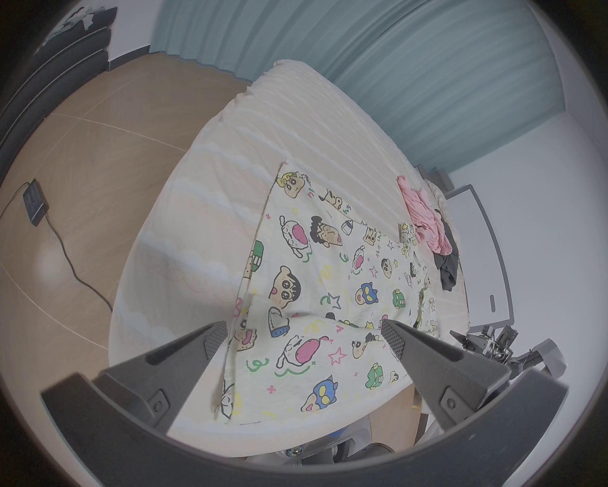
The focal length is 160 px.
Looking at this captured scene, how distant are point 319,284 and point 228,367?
0.14 m

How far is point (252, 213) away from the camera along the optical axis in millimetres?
198

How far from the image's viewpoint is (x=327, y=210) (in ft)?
0.94

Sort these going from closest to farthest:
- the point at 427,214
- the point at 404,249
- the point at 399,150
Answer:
the point at 404,249
the point at 427,214
the point at 399,150

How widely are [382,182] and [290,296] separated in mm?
502

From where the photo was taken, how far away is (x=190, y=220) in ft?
0.51

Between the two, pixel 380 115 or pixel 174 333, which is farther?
pixel 380 115

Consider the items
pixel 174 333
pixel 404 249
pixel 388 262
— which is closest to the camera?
pixel 174 333

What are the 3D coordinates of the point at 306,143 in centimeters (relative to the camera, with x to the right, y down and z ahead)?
(0.7, -21.8, 32.3)

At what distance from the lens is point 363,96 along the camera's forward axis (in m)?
1.00

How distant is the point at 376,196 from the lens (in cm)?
43.3

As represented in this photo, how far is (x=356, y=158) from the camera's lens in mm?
449

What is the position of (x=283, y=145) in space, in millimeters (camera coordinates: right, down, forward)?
(-36, -182, 278)

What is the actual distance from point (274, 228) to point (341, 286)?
0.13m

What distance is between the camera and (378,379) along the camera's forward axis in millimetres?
211

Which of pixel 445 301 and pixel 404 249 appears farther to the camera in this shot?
pixel 445 301

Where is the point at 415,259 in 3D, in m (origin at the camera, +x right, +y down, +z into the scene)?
(0.357, 0.050, 0.458)

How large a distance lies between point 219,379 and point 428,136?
2.10 metres

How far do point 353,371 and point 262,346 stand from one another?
147mm

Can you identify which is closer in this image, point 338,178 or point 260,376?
point 260,376

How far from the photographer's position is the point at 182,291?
0.424 feet

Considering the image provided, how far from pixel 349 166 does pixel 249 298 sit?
39.3 centimetres

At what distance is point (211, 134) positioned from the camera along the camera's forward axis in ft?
0.69
